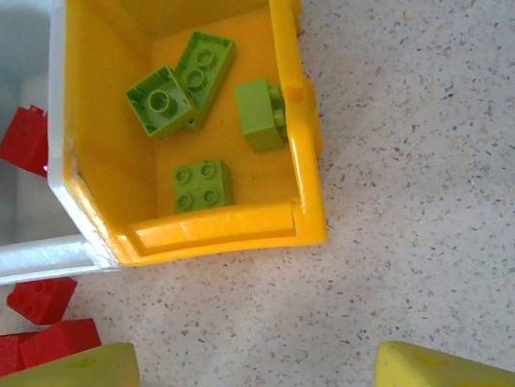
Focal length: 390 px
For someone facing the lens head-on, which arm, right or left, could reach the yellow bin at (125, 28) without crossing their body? Right.
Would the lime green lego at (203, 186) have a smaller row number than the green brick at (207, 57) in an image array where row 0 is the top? No.
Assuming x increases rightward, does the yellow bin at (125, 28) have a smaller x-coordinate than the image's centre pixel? Yes.
